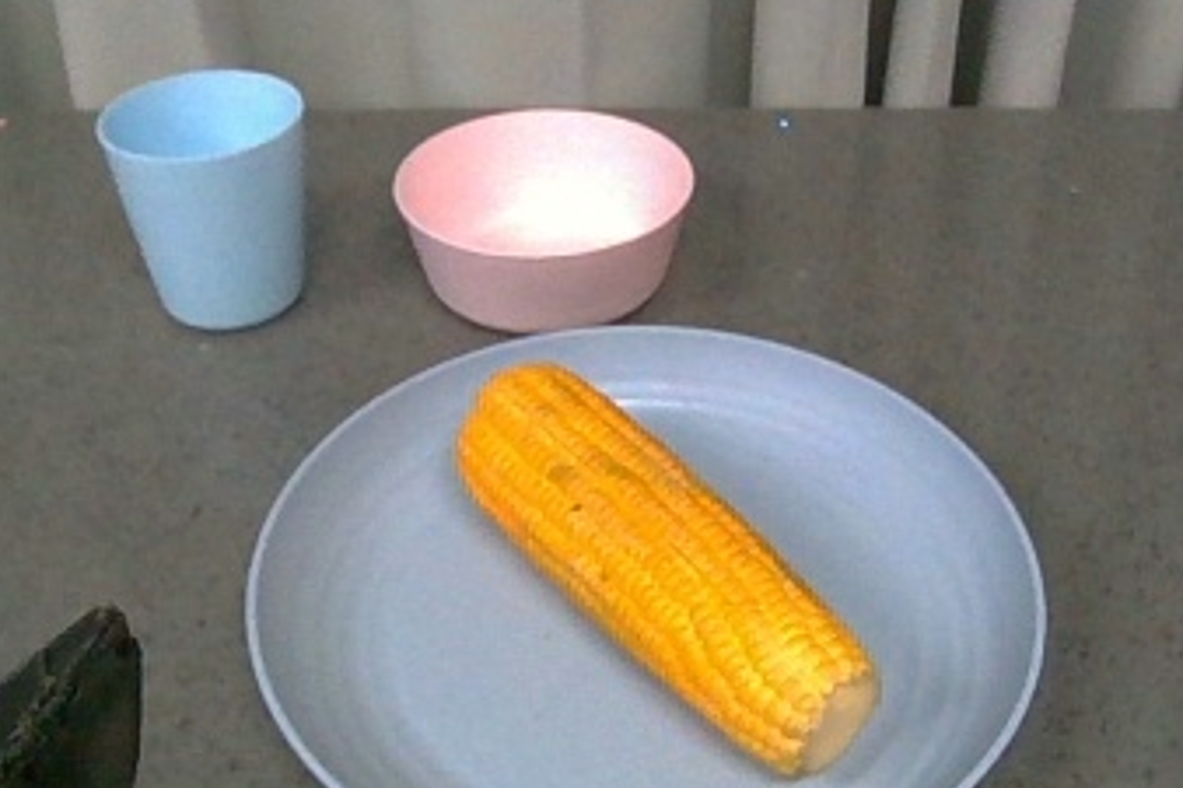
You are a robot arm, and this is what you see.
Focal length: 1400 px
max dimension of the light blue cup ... 4 in
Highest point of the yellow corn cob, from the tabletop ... 2 in
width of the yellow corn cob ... 2 in
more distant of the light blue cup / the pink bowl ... the pink bowl
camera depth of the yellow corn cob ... 15 in
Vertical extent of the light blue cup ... 3 in
